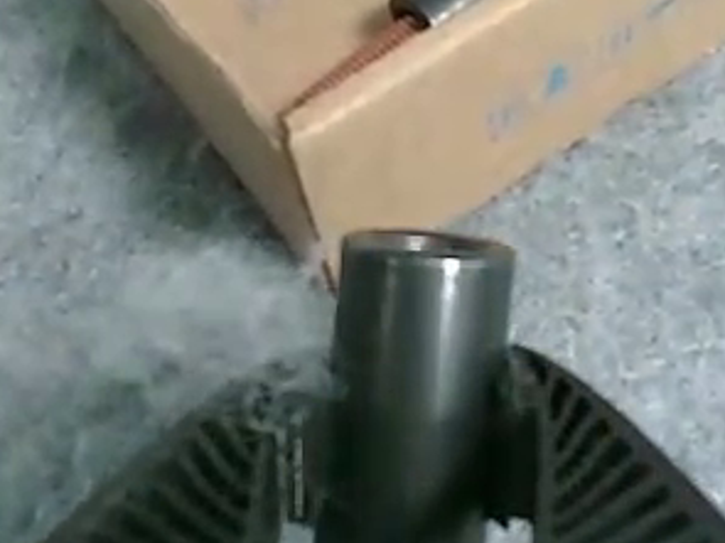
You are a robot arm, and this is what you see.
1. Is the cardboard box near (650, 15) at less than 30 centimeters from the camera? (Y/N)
Y
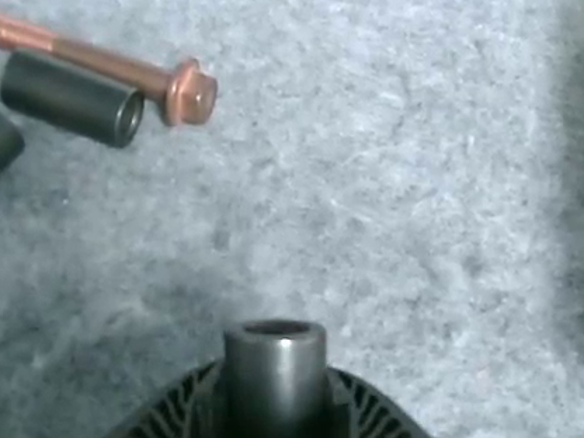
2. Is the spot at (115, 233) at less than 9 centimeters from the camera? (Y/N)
N
